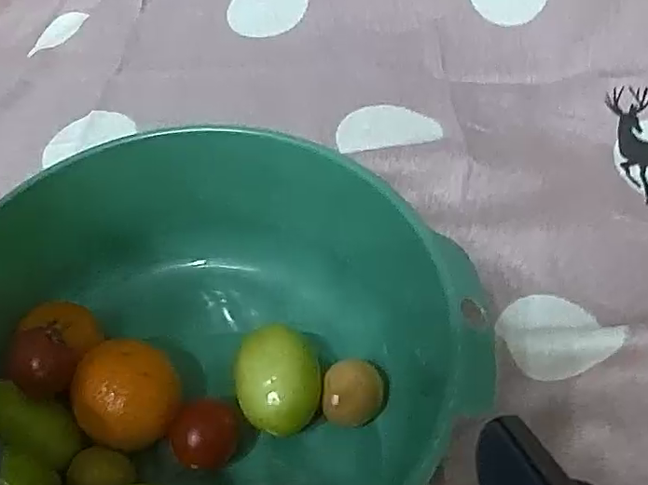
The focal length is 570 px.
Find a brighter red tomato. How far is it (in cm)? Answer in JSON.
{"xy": [202, 433], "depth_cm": 21.1}
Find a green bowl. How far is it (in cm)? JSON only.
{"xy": [192, 240], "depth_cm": 28.2}
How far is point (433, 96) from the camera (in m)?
0.374
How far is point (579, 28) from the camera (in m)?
0.354
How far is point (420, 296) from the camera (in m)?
0.198
